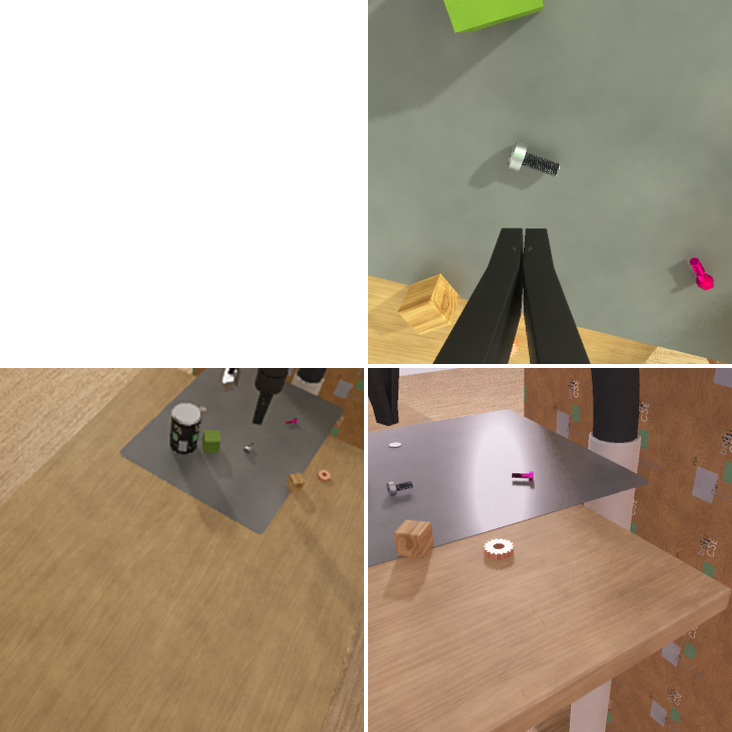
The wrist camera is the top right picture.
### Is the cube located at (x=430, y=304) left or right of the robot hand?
left

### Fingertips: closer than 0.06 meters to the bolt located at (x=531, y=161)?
nope

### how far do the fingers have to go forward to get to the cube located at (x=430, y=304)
6.9 centimeters

